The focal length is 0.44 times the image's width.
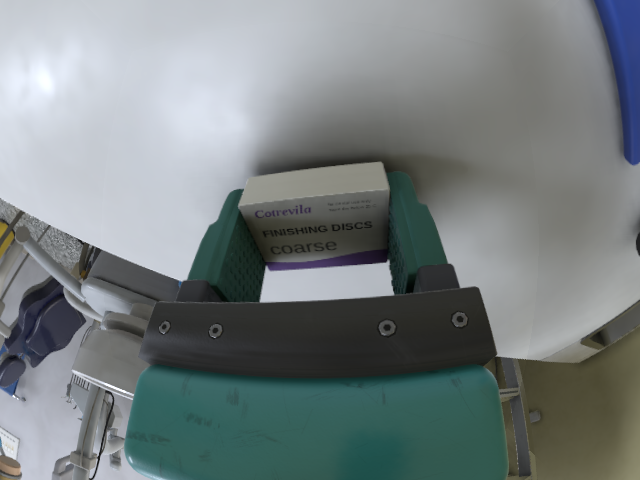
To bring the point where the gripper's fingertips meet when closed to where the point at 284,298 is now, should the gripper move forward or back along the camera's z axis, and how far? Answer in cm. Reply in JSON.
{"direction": "forward", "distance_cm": 9.3}

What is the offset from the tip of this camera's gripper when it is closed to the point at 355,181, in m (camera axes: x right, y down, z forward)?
(0.013, -0.009, -0.026)

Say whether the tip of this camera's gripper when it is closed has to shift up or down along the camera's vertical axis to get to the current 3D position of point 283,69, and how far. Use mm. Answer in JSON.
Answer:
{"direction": "up", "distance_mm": 54}

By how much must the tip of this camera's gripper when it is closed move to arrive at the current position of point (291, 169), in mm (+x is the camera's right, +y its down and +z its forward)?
(-14, -21, 1)

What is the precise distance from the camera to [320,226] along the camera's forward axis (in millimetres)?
114

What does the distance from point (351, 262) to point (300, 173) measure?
0.157 feet

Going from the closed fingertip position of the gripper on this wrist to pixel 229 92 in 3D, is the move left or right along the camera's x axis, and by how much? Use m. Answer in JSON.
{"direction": "left", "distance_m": 0.039}

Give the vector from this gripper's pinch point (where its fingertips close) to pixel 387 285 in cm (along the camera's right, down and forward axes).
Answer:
(5.1, 4.8, 7.5)

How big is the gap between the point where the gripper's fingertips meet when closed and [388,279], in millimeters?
95

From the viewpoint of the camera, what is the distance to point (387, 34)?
0.271 ft

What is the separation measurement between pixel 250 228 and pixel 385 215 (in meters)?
0.056

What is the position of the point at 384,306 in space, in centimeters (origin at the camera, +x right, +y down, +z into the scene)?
(1.6, 1.6, 6.5)

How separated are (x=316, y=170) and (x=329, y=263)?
0.146ft

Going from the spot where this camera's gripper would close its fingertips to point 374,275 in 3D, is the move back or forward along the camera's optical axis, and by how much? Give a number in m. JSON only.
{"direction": "forward", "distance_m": 0.065}

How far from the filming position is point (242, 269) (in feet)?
0.350

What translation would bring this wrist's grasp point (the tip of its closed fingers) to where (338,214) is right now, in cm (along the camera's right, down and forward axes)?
(0.7, 0.4, -2.2)

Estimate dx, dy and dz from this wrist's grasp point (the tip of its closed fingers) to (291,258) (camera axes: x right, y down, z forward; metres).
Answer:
(-0.014, 0.022, -0.001)

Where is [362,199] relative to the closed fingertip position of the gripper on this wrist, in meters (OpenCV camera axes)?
(0.015, -0.001, -0.028)

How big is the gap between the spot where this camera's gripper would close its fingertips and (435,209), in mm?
67

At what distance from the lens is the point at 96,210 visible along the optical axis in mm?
153
